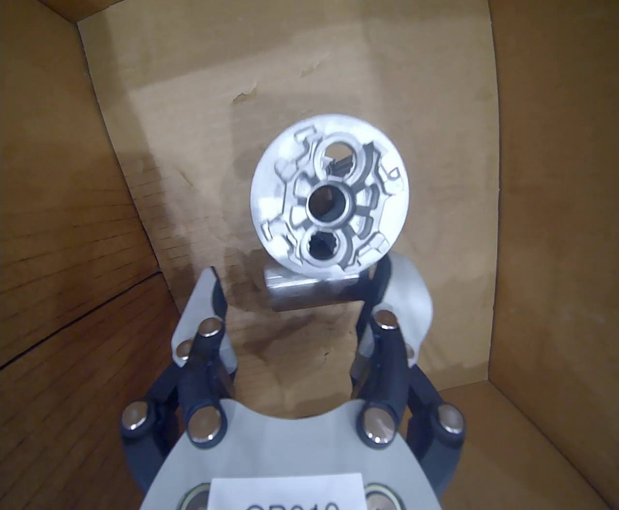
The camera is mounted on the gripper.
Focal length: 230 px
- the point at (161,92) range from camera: 114 millimeters.
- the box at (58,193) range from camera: 87 millimeters.
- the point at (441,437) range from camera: 61 millimeters.
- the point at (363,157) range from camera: 76 millimeters.
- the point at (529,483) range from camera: 110 millimeters.
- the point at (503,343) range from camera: 155 millimeters.
